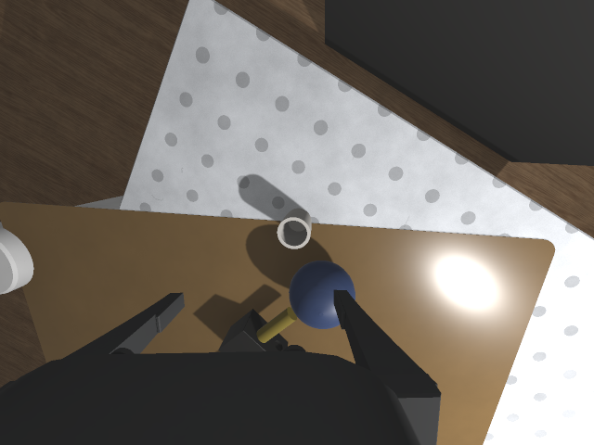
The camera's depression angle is 73°.
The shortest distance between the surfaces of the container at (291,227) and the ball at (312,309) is 2 cm.
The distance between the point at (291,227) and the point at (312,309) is 9 cm.
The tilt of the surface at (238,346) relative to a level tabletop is 0°.
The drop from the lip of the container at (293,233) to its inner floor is 4 cm.
